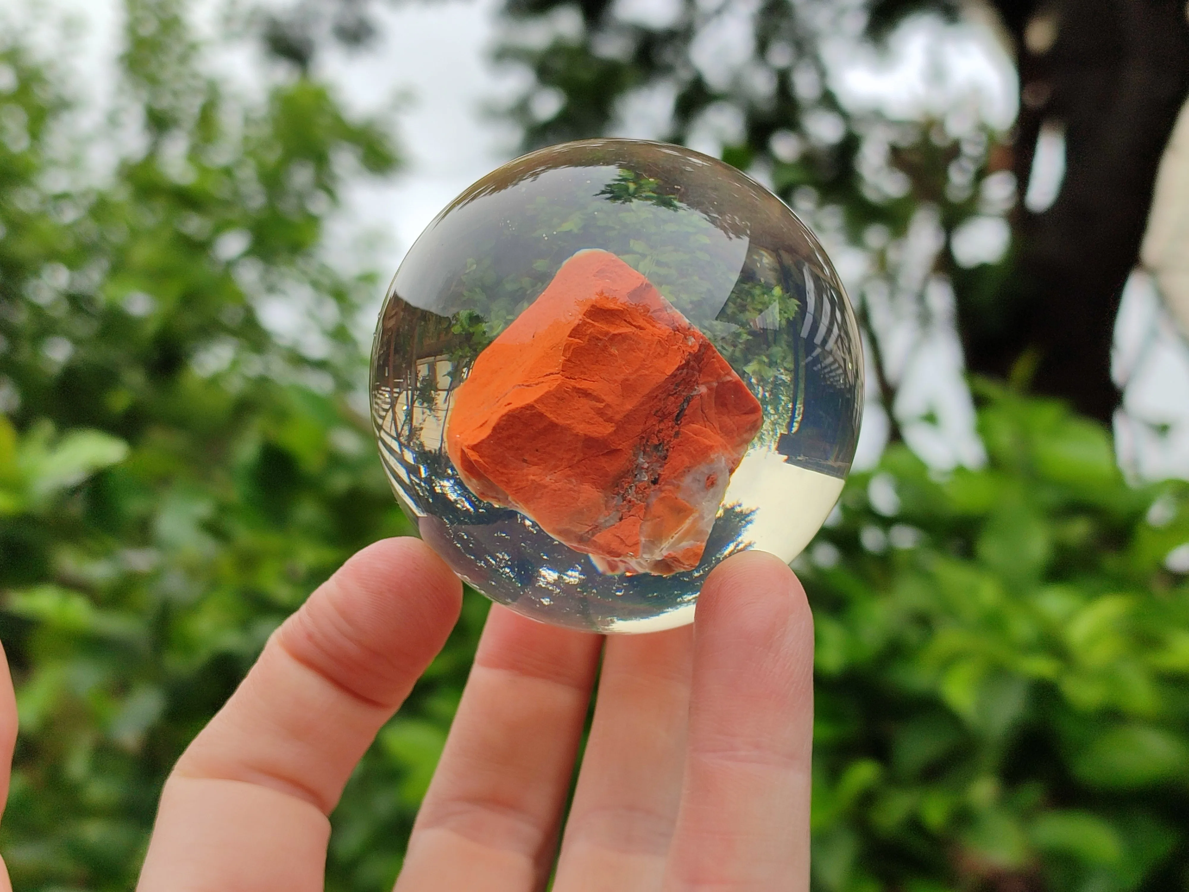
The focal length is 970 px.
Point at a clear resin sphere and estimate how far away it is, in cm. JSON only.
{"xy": [614, 382], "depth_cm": 11.4}
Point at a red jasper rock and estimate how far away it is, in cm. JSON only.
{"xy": [605, 420], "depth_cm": 11.4}
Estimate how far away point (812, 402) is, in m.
0.121
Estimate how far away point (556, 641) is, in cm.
16.4
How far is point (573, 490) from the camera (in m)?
0.116
